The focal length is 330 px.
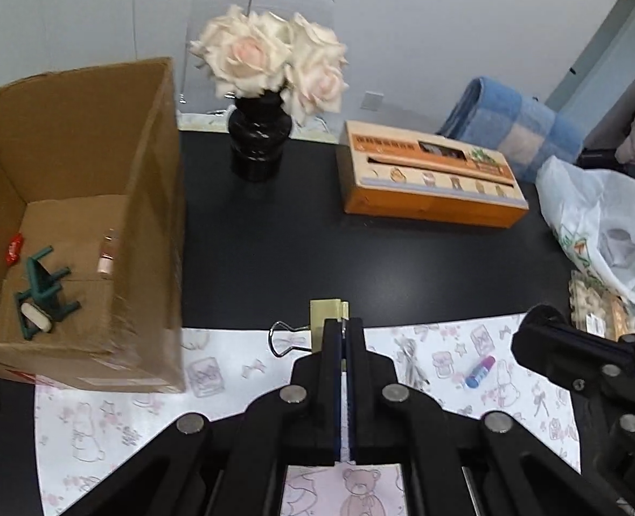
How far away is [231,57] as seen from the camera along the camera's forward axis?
28.9 cm

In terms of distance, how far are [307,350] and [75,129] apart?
14.88 inches

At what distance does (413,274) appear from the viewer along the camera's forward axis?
0.457 metres

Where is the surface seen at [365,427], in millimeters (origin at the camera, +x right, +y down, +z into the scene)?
(11, 41, 73)

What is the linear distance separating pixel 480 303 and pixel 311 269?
262 mm

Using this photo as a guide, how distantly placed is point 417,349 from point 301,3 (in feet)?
3.077

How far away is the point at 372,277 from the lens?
0.441 m

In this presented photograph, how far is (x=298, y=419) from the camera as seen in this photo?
0.077 meters

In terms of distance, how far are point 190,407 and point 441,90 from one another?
1413 mm

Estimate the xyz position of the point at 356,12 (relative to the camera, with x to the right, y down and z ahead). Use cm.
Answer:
(12.0, -83.8, 90.0)

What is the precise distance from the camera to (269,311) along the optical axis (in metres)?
0.389

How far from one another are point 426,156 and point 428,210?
0.087m

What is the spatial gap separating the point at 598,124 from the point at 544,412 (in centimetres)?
262.4

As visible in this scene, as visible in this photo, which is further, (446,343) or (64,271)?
(446,343)

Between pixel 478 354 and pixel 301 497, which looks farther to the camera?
pixel 478 354

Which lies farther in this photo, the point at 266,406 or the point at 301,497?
the point at 301,497

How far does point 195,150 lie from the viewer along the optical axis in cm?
48.4

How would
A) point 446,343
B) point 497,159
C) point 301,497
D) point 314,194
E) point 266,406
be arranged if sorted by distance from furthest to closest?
point 497,159 > point 314,194 > point 446,343 > point 301,497 > point 266,406

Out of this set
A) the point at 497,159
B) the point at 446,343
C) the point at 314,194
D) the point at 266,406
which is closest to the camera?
the point at 266,406

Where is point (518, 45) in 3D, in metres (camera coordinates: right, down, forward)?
(0.825, -0.881, 0.976)

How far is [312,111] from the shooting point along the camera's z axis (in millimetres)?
327

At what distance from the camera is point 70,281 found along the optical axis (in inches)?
12.97

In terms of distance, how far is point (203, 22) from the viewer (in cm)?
72.8
